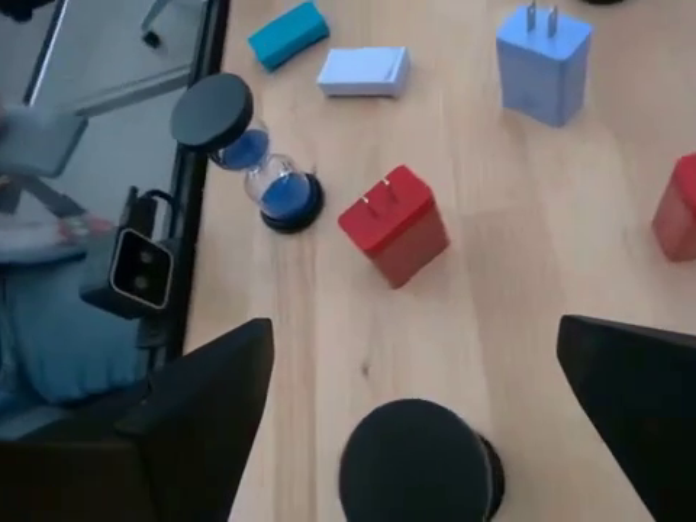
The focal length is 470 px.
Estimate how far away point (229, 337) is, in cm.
9.4
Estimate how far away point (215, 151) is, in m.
0.239
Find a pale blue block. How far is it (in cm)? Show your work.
Position in the image: (543, 60)
Edge pixels: (498, 61), (586, 72)
Size in pixels = √((586 − 498)² + (72 − 61)²) = 89 px
Physical size ≈ 4.9 cm
Depth = focal length × physical size / size in pixels = 470 × 4.9 / 89 = 25.9 cm
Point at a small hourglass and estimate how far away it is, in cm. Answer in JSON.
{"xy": [216, 128], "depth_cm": 23.1}
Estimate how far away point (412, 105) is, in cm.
33.0
